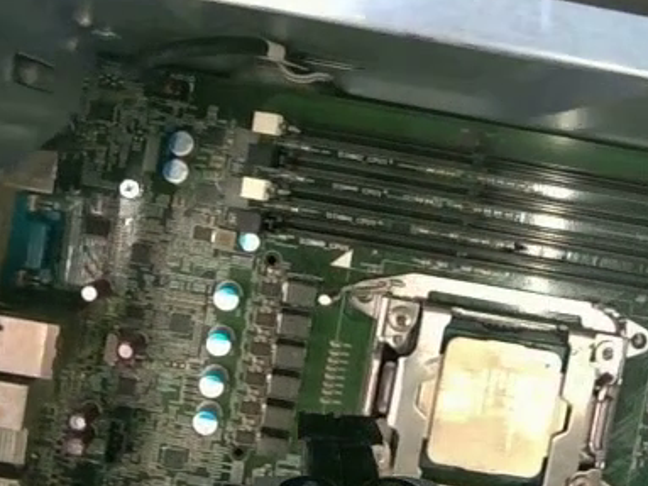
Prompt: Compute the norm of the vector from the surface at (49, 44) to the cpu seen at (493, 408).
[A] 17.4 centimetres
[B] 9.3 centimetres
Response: A

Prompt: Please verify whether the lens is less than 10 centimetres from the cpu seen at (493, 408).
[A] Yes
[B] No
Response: B

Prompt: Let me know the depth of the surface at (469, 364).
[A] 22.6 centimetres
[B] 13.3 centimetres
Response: A

